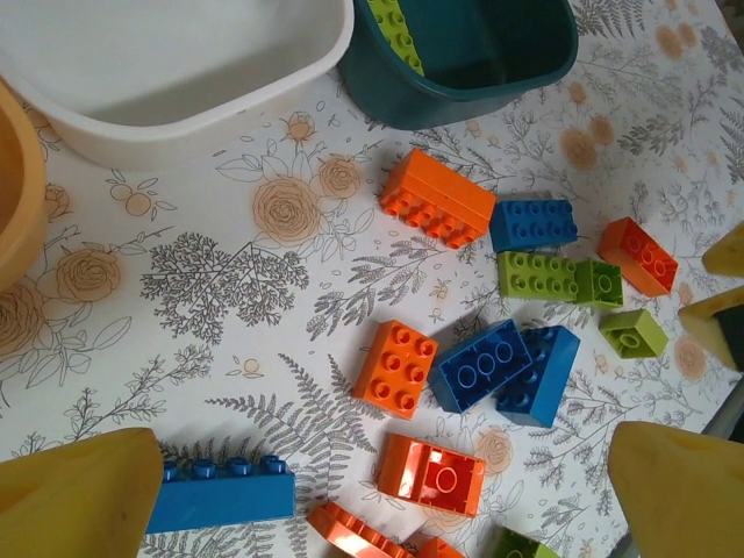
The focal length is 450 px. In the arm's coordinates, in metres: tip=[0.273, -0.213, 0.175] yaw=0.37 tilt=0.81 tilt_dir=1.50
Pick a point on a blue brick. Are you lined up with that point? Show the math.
Blue brick: at (479, 365)
Going straight down, the gripper lands at: (258, 420)
Error right in the picture ≈ 0.133 m
Error up in the picture ≈ 0.030 m
Picture right, in the arm's axes = (cos(yaw), sin(yaw)) = (cos(0.37), sin(0.37)) = (0.932, 0.362)
Picture up, in the arm's axes = (-sin(yaw), cos(yaw)) = (-0.362, 0.932)
Move = error right × picture right + error up × picture up = 0.133 × (0.932, 0.362) + 0.030 × (-0.362, 0.932) = (0.113, 0.076) m
Target = tip + move = (0.273, -0.213) + (0.113, 0.076) = (0.386, -0.137) m
Length of the move = √(0.113² + 0.076²) = 0.136 m
Lined up (within 0.02 m)? 0.136 ≥ 0.02, so no
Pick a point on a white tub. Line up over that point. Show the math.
White tub: at (145, 84)
Going straight down, the gripper lands at: (258, 420)
Error right in the picture ≈ -0.071 m
Error up in the picture ≈ 0.177 m
Picture right, in the arm's axes = (cos(yaw), sin(yaw)) = (cos(0.37), sin(0.37)) = (0.932, 0.362)
Picture up, in the arm's axes = (-sin(yaw), cos(yaw)) = (-0.362, 0.932)
Move = error right × picture right + error up × picture up = -0.071 × (0.932, 0.362) + 0.177 × (-0.362, 0.932) = (-0.130, 0.139) m
Target = tip + move = (0.273, -0.213) + (-0.130, 0.139) = (0.143, -0.074) m
Length of the move = √((-0.130)² + 0.139²) = 0.190 m
Lined up already (within 0.02 m)? 0.190 ≥ 0.02, so no
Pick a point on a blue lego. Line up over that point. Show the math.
Blue lego: at (210, 494)
Going straight down, the gripper lands at: (258, 420)
Error right in the picture ≈ -0.023 m
Error up in the picture ≈ -0.029 m
Picture right, in the arm's axes = (cos(yaw), sin(yaw)) = (cos(0.37), sin(0.37)) = (0.932, 0.362)
Picture up, in the arm's axes = (-sin(yaw), cos(yaw)) = (-0.362, 0.932)
Move = error right × picture right + error up × picture up = -0.023 × (0.932, 0.362) + (-0.029) × (-0.362, 0.932) = (-0.011, -0.035) m
Target = tip + move = (0.273, -0.213) + (-0.011, -0.035) = (0.262, -0.248) m
Length of the move = √((-0.011)² + (-0.035)²) = 0.037 m
Lined up already (within 0.02 m)? 0.037 ≥ 0.02, so no
